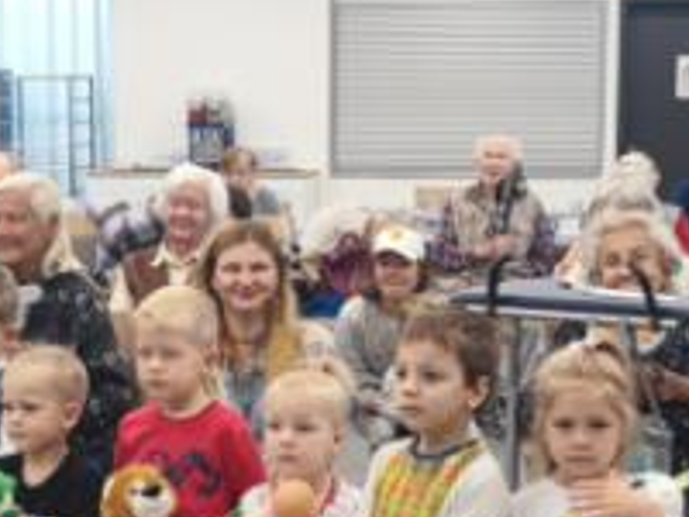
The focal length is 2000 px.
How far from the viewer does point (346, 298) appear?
200 inches

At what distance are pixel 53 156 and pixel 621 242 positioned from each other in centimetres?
995

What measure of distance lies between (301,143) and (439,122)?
92 cm

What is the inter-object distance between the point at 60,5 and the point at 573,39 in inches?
141

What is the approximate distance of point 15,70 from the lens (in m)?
14.1

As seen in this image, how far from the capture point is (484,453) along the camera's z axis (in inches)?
119

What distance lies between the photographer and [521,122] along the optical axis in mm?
13328

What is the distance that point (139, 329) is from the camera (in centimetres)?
338

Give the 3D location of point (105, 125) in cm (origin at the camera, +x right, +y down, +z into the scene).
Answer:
(-168, -93, 1401)

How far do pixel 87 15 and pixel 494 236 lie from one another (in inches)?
329

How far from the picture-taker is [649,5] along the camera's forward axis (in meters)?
13.2

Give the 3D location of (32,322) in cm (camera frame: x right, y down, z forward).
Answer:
(-63, 13, 404)

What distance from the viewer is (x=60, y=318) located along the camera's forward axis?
159 inches

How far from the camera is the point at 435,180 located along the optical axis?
1327 centimetres

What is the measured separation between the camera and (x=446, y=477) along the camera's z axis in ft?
9.79

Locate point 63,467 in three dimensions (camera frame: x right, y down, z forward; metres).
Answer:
(-0.48, 0.36, 3.42)
